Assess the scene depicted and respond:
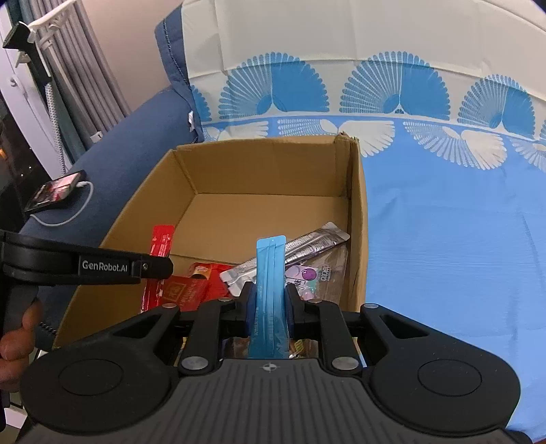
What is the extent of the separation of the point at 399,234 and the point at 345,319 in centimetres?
28.5

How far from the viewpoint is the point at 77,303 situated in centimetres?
21.2

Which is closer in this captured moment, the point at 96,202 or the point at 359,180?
the point at 359,180

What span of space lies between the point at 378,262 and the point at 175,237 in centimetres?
29.9

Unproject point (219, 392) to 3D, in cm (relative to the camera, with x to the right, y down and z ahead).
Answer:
(-1.1, 3.5, 4.6)

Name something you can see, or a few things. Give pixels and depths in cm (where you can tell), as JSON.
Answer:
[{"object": "brown box", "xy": [357, 212]}, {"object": "red stick pack", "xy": [162, 240], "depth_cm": 21.9}, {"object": "blue sheet", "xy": [443, 222], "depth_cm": 32.1}, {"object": "phone", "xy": [55, 190], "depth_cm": 31.8}, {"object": "silver pack", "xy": [300, 252], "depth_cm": 29.0}, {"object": "blue stick pack", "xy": [269, 290], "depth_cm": 13.9}]

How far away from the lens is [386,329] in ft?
0.234

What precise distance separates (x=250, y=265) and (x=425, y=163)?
37.7 centimetres

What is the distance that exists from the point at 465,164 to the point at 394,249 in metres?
0.270

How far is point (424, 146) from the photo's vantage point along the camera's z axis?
0.437 metres

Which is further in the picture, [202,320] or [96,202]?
[96,202]

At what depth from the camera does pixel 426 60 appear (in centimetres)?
39.1

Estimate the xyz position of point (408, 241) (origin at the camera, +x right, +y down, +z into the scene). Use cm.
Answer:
(19.2, 1.8, 32.0)

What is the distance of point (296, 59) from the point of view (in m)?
0.477

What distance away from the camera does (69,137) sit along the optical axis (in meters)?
0.627

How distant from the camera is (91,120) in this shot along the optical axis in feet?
2.159

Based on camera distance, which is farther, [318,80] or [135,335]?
[318,80]

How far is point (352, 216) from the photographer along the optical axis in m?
0.311
